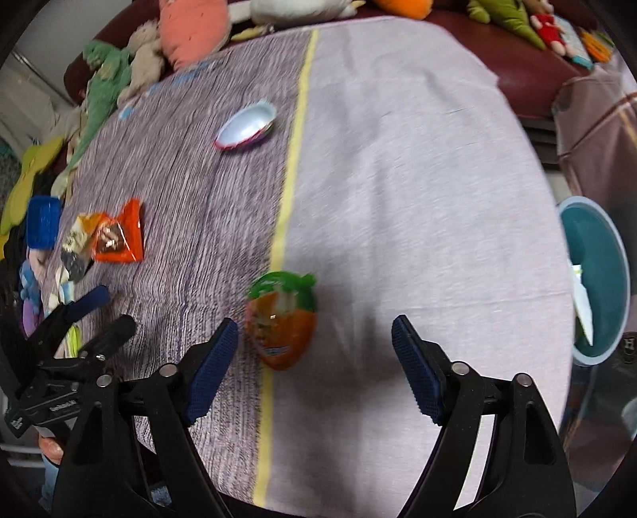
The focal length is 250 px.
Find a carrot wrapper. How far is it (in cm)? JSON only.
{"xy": [280, 318], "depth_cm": 15.3}
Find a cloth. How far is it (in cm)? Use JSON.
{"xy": [418, 179], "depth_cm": 18.1}
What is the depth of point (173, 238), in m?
0.226
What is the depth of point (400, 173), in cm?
18.6
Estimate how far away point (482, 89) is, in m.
0.196
